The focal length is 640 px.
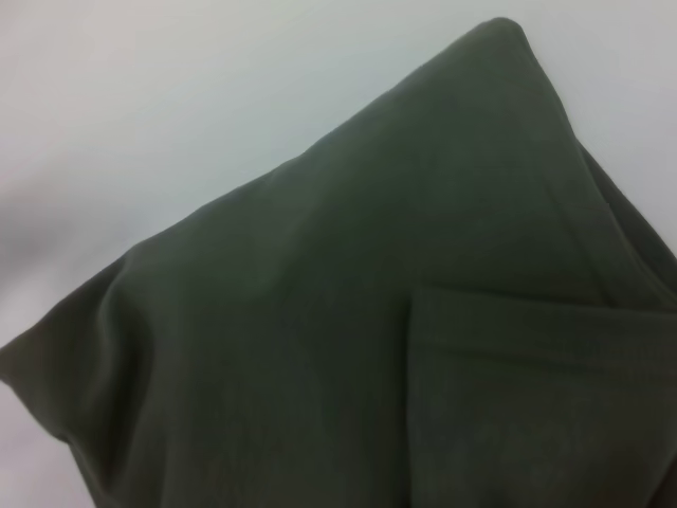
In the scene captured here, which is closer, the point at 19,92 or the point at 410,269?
the point at 410,269

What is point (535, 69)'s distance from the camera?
271mm

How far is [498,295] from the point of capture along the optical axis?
24.3 cm

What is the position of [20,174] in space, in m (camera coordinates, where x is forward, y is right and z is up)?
(0.299, -0.150, 0.038)

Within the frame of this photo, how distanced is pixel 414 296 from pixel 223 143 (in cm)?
11.6

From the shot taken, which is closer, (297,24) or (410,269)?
(410,269)

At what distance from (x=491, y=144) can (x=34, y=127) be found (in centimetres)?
21.0

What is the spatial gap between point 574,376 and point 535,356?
0.015 metres

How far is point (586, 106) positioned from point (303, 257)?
5.61 inches

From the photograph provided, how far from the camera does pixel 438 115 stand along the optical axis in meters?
0.262

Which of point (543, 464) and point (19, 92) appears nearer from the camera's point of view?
point (543, 464)

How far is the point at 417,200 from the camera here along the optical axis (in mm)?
252

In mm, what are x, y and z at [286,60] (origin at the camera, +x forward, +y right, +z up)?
(292, -27, 88)

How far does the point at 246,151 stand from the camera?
288 millimetres

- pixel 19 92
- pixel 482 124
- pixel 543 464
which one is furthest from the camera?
pixel 19 92

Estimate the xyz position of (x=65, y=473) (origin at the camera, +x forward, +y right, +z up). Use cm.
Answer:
(26.7, -11.6, -9.0)

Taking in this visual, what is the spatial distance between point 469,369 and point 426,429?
2.6 centimetres

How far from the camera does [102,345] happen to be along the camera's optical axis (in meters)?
0.230

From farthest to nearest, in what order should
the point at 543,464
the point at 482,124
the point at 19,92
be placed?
the point at 19,92 > the point at 482,124 > the point at 543,464

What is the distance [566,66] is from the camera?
283 millimetres

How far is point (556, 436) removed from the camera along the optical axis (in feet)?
0.733

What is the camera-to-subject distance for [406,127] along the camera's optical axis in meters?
0.259

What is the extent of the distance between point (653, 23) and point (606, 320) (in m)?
0.139
